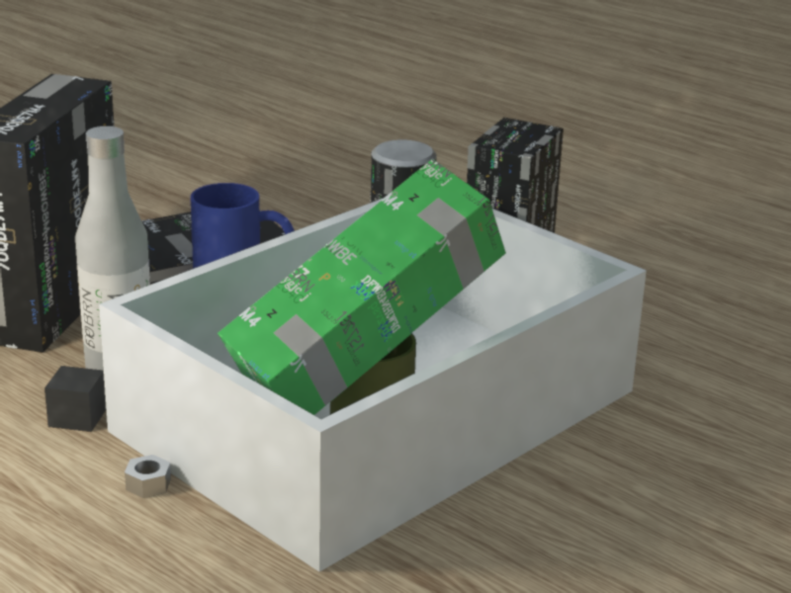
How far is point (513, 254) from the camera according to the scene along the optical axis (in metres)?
1.36

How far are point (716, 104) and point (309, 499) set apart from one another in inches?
45.31

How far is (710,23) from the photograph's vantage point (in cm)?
236.0

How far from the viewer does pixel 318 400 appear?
1.14 m

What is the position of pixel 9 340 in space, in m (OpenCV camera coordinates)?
(-0.354, 0.040, 1.360)

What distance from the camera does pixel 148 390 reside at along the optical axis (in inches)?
46.26

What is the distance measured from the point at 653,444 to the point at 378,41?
112.9 centimetres

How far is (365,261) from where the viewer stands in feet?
3.73

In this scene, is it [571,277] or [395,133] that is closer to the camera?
[571,277]

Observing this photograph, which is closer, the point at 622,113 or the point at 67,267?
the point at 67,267

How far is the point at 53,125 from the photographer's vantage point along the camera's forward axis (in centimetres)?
131.3

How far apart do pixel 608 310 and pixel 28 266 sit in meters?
0.51

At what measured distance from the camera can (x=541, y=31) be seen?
2.30m

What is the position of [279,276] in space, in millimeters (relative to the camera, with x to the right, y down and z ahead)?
(-103, -18, 1311)

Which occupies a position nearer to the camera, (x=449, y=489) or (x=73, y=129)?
(x=449, y=489)

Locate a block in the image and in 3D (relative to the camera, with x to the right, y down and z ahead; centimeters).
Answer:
[75,398], at (-26.5, 8.5, 122.8)

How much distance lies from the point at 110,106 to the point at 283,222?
0.20 metres

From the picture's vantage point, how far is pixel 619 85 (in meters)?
2.08
